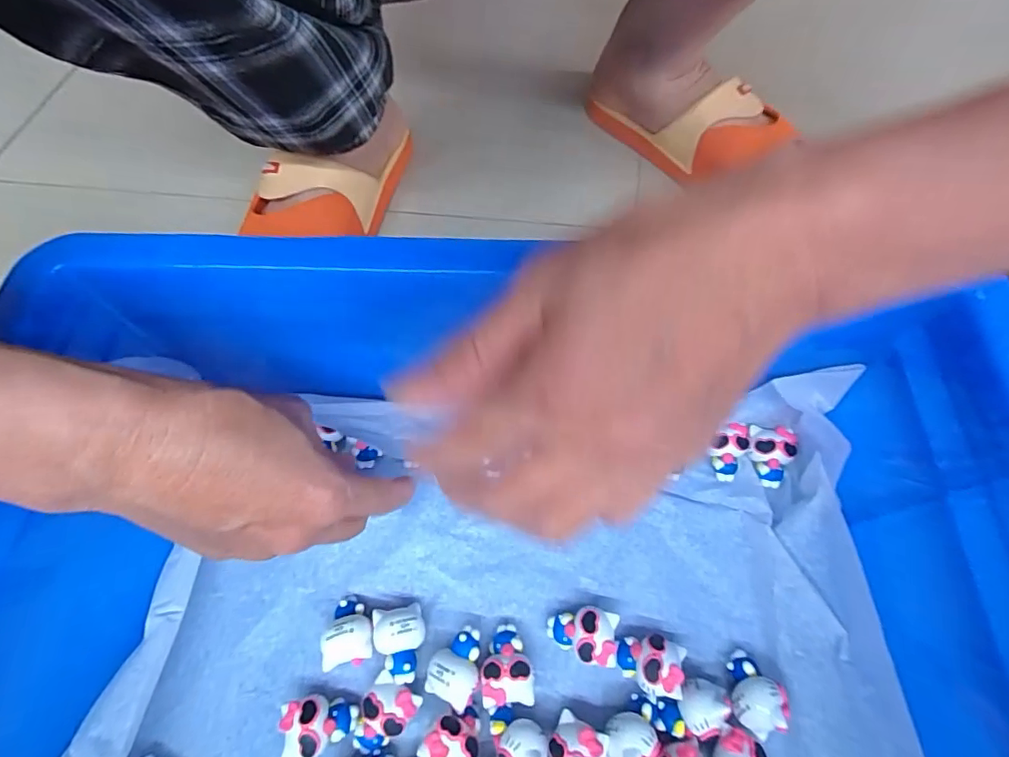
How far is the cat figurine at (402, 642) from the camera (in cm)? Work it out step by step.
Endpoints: (398, 607), (398, 684)
True size: about 4.0 cm
Size in pixels = 684 - 607 = 77 px
Focal length: about 500 px
Distance from the camera = focal length * true size / size in pixels = 500 * 4.0 / 77 = 26.0 cm
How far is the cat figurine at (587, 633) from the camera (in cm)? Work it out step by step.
Endpoints: (546, 623), (619, 623)
True size: about 3.7 cm
Size in pixels = 619 - 546 = 73 px
Distance from the camera = focal length * true size / size in pixels = 500 * 3.7 / 73 = 25.3 cm
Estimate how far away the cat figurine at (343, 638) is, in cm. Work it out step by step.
Endpoints: (348, 595), (348, 663)
True size: about 3.6 cm
Size in pixels = 663 - 595 = 68 px
Distance from the camera = focal length * true size / size in pixels = 500 * 3.6 / 68 = 26.5 cm
